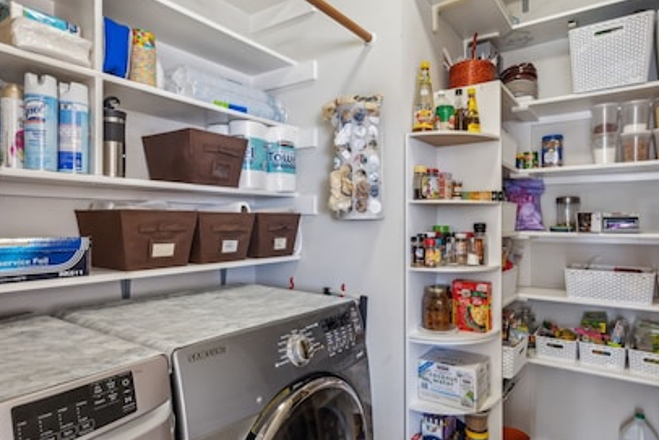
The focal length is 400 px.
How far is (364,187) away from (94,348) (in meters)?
1.04

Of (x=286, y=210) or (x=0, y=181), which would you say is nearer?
(x=0, y=181)

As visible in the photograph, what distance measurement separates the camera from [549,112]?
204 cm

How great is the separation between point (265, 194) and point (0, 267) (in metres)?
0.89

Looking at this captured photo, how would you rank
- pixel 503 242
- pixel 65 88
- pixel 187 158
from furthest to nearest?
pixel 503 242, pixel 187 158, pixel 65 88

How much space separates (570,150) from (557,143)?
204 mm

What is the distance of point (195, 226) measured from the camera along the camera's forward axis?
4.81 ft

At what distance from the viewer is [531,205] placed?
2.00 m

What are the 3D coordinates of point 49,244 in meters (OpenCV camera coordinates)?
(-0.76, 0.07, 1.19)

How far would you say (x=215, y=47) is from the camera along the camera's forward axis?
174cm

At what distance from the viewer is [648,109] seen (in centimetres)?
166

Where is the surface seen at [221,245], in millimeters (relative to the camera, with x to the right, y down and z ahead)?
(-393, 101, 1537)

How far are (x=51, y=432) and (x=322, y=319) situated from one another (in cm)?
65

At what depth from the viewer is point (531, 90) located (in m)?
1.97

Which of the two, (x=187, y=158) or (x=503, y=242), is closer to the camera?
(x=187, y=158)

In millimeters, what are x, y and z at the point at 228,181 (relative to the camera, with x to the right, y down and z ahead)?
(-383, -148, 1603)

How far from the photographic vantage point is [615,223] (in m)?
1.71

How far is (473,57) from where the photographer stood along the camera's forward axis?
1.73 meters

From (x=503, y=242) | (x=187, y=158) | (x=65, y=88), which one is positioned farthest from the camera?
(x=503, y=242)

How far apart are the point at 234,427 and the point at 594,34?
2087 millimetres

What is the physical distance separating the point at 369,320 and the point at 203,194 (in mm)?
913

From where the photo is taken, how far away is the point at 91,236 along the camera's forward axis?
1.40m

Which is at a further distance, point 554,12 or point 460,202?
point 554,12
